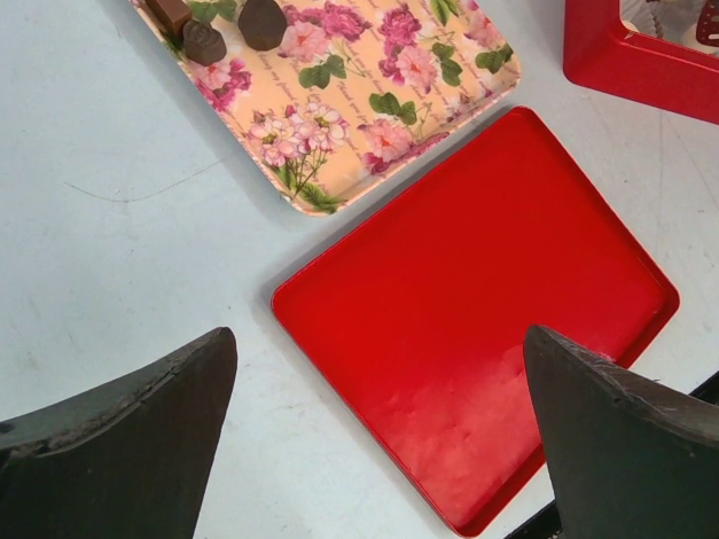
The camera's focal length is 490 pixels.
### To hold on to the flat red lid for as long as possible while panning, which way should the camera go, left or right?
right

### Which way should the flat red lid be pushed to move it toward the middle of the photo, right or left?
left

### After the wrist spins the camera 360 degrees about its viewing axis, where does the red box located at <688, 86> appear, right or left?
right

